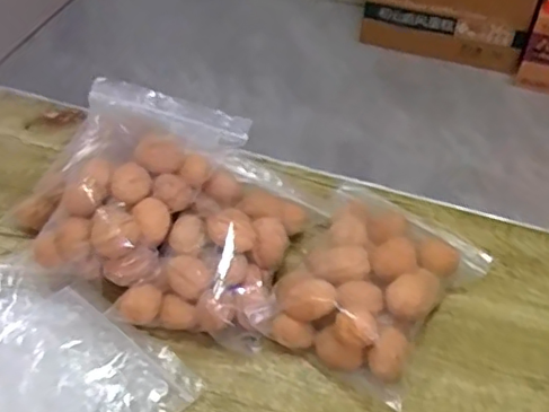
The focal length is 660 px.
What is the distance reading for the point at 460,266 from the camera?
549mm

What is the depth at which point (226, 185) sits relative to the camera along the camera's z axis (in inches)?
22.19

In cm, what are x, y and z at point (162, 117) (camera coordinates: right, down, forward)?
(-10.0, -7.8, 58.5)

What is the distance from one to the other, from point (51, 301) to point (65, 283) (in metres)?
0.022

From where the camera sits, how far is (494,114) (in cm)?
170.2

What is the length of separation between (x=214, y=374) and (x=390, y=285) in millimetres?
149

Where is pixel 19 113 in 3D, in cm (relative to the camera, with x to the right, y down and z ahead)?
(-27.7, -10.1, 70.2)

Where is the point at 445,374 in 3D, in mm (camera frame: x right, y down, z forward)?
(128, 127, 502)

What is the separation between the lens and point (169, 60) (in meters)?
1.881

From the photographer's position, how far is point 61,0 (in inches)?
81.34

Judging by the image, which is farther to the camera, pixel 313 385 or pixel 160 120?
pixel 160 120

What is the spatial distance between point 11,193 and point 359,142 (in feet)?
3.861

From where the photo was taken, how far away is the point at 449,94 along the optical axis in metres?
1.716

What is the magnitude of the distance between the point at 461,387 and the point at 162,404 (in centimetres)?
22.1

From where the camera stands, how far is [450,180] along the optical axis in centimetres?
159.5

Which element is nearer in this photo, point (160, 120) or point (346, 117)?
point (160, 120)

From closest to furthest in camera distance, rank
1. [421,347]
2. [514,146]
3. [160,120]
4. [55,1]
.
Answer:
[421,347] < [160,120] < [514,146] < [55,1]

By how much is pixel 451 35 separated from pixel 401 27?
0.436 ft

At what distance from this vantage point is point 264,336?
0.510 m

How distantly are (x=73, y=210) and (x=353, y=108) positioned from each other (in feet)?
4.184

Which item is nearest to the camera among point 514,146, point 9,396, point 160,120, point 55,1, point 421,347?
point 9,396

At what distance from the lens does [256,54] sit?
1.943 m

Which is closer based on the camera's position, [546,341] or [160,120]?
[546,341]
